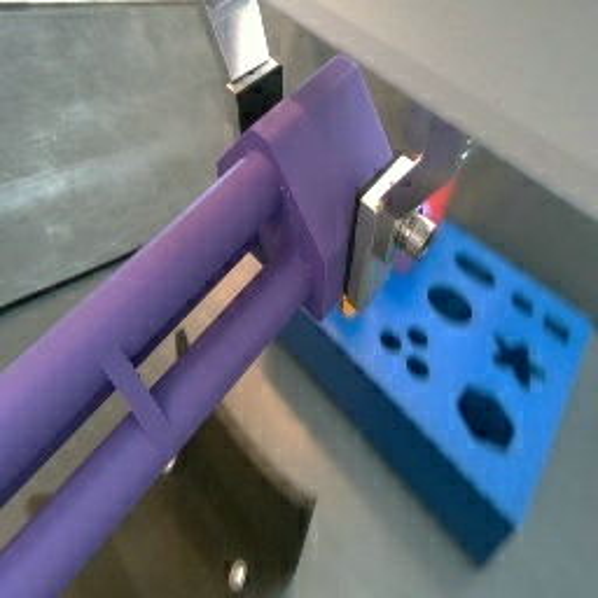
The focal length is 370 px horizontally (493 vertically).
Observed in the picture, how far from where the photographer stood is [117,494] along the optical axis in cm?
9.7

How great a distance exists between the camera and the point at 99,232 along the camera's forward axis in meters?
0.371

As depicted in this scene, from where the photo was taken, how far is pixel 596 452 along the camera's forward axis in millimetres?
330

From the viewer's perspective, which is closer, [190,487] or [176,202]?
[190,487]

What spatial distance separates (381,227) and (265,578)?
0.189 meters

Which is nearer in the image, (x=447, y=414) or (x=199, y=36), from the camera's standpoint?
(x=447, y=414)

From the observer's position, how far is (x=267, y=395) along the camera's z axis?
313mm

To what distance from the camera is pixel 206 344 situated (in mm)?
113

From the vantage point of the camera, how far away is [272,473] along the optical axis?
207mm

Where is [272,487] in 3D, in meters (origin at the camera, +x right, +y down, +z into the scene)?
(-0.011, 0.079, 0.205)

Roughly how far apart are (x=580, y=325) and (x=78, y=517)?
427 mm

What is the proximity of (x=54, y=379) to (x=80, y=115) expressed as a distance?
367 mm

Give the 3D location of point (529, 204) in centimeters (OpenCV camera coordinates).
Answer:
(30.2, -9.0, 46.0)

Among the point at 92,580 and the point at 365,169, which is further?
the point at 92,580

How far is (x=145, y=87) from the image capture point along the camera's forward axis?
421 mm

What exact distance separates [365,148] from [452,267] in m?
0.290

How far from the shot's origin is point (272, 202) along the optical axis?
0.380 ft

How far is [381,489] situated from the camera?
0.913 ft

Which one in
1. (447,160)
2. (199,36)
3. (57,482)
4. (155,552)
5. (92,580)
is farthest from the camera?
(199,36)

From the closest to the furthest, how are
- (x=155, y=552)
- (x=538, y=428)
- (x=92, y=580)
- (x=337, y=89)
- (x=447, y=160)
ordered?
(x=447, y=160) < (x=337, y=89) < (x=92, y=580) < (x=155, y=552) < (x=538, y=428)

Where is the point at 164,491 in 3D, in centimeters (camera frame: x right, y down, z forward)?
(-8.6, 9.8, 24.6)

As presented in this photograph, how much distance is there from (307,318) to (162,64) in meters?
0.308

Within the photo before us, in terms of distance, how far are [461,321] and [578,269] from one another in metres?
0.202
